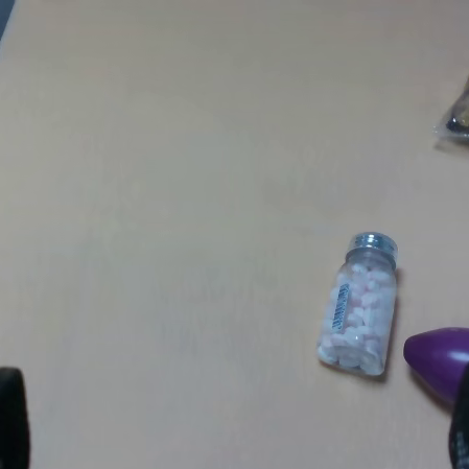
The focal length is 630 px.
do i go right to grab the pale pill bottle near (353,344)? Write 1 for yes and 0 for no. 1
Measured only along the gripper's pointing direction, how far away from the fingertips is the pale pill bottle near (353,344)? 23 cm in the pointing direction.
